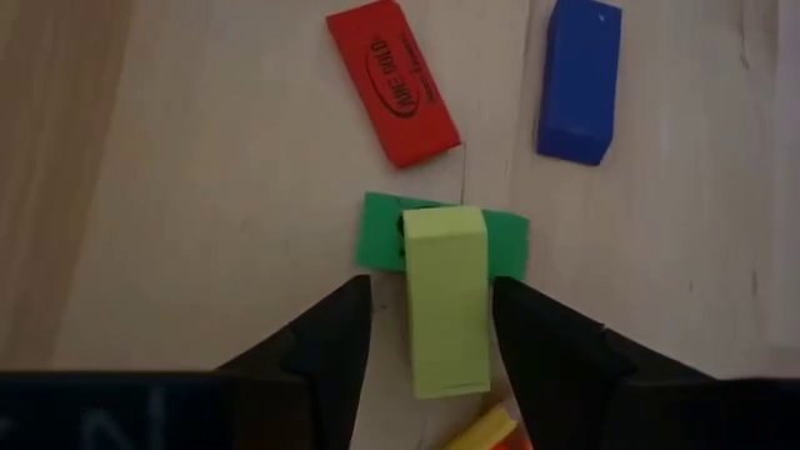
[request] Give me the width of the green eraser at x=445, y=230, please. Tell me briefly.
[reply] roughly 0.019m
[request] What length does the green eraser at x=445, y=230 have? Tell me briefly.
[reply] That's around 0.047m.
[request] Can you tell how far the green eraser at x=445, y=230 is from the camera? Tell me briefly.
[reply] Estimated at 0.097m.
